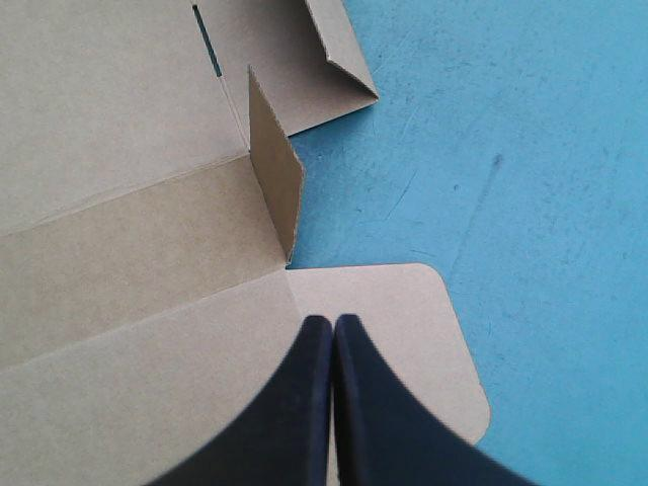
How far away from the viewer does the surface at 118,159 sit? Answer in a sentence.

The estimated depth of the surface at 118,159 from the camera is 14.4 inches.

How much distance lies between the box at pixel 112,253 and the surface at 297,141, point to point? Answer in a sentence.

The direct distance between the box at pixel 112,253 and the surface at 297,141 works out to 6.1 inches.

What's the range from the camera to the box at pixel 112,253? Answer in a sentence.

In camera coordinates, the box at pixel 112,253 has a depth of 14.0 inches.

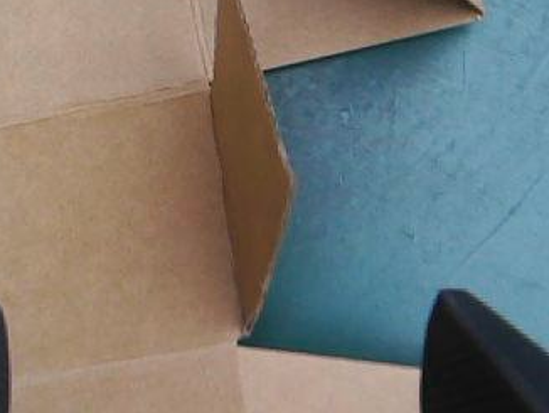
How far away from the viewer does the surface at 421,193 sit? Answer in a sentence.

The estimated depth of the surface at 421,193 from the camera is 12.3 inches.

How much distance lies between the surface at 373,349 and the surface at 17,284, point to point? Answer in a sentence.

The direct distance between the surface at 373,349 and the surface at 17,284 works out to 5.3 inches.

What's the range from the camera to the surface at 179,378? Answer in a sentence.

In camera coordinates, the surface at 179,378 has a depth of 12.2 inches.

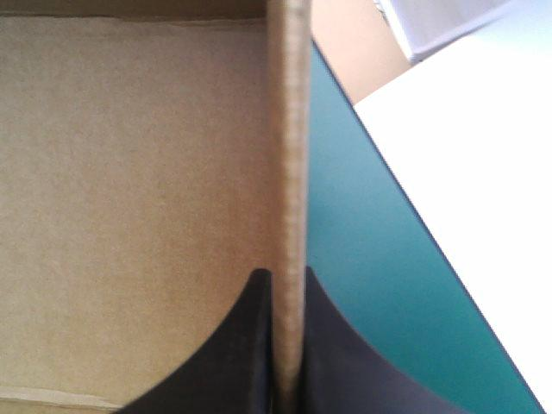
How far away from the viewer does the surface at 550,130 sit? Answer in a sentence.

The estimated depth of the surface at 550,130 from the camera is 12.6 inches.

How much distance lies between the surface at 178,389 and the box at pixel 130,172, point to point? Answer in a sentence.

The direct distance between the surface at 178,389 and the box at pixel 130,172 works out to 4.8 inches.

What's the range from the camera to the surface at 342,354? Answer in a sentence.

In camera coordinates, the surface at 342,354 has a depth of 3.0 inches.

